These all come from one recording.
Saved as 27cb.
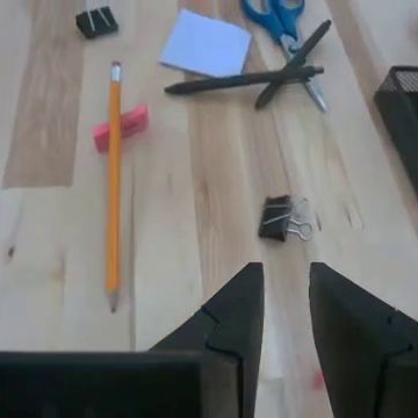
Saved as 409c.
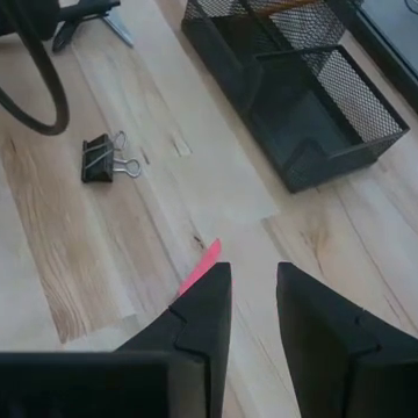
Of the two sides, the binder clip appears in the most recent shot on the left.
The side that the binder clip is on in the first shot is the right.
